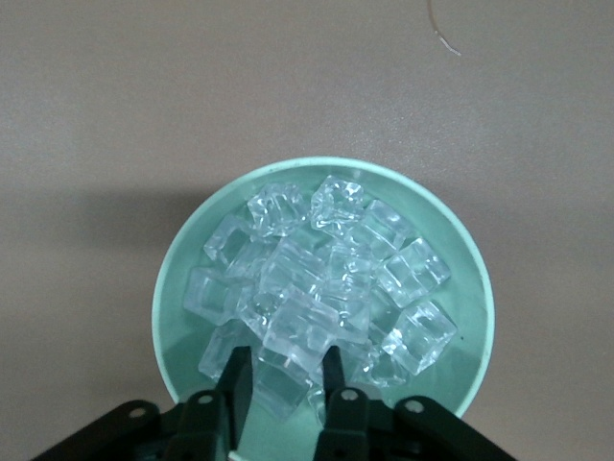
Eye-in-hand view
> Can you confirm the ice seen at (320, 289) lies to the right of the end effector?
yes
